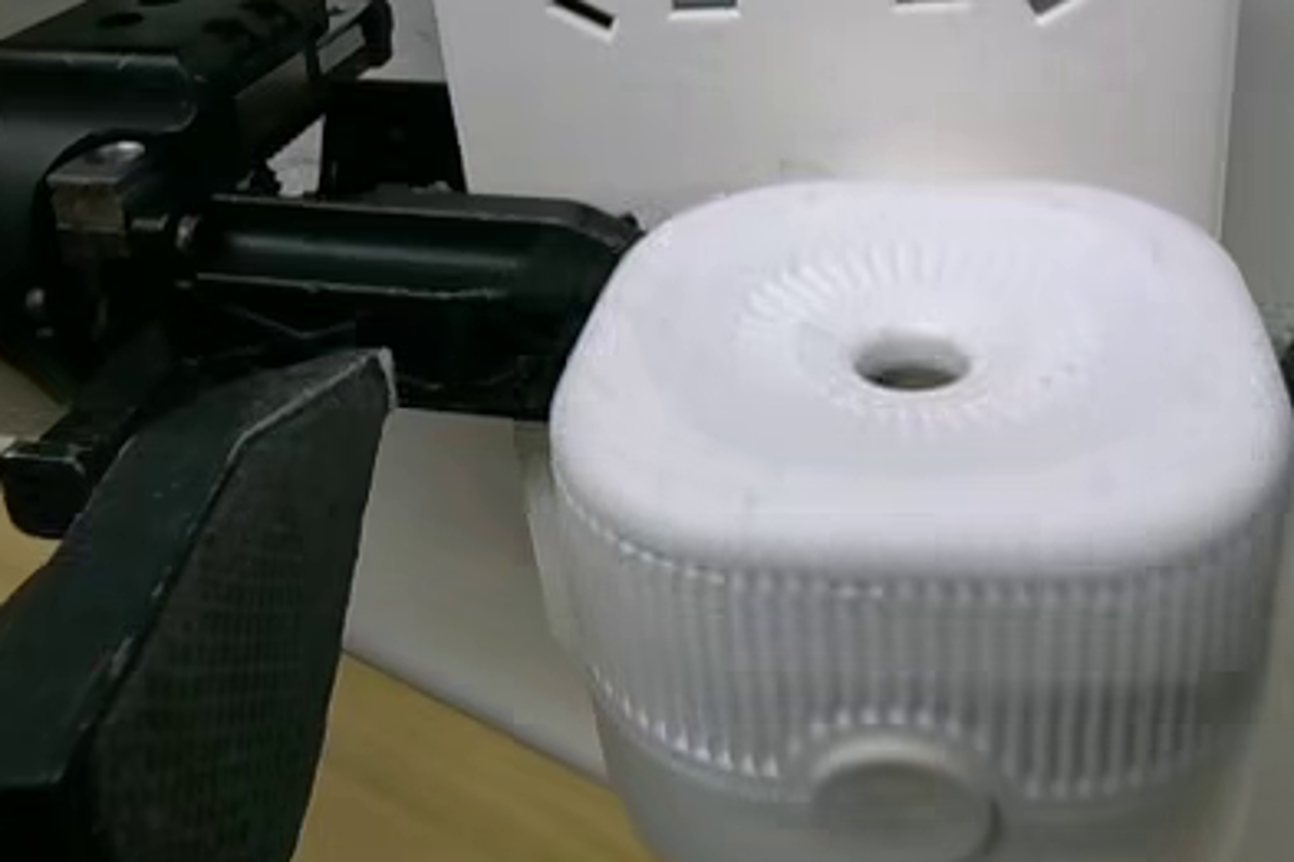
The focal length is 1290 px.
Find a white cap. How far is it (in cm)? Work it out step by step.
Pixel: (926, 462)
Edge pixels: (564, 565), (1275, 565)
Span in pixels = 1275 - 564 = 711 px
Physical span ≈ 5.0 cm
Depth = focal length · physical span / span in pixels = 1290 · 5.0 / 711 = 9.1 cm
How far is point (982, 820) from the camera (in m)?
0.087
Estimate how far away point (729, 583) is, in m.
0.084
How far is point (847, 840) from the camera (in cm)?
9.0
